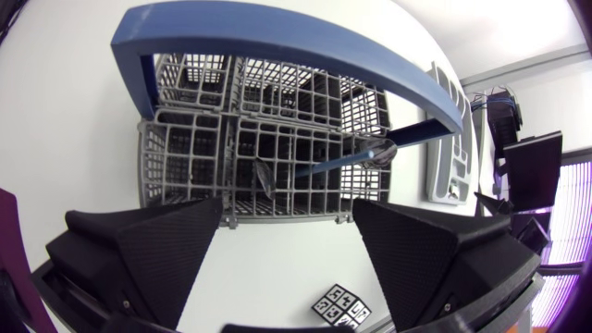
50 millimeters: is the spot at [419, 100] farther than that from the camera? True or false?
True.

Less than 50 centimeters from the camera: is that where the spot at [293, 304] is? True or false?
True.

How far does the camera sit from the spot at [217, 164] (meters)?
0.142 meters.

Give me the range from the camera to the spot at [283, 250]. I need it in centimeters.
26.6 centimeters.

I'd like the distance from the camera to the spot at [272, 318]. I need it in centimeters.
24.4 centimeters.

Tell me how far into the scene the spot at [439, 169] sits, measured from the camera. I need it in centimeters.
43.3 centimeters.

